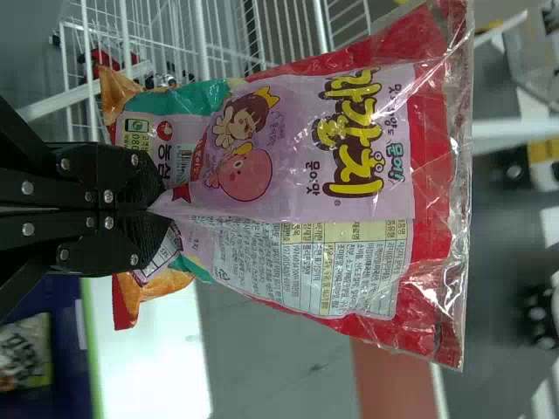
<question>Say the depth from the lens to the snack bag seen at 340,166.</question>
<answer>Approximately 13.9 cm.</answer>
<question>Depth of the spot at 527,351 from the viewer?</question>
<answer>Approximately 379.5 cm.</answer>
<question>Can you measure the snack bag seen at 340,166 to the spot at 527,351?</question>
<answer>Approximately 482.6 cm.</answer>
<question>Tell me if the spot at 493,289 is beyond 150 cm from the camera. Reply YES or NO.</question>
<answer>YES.</answer>
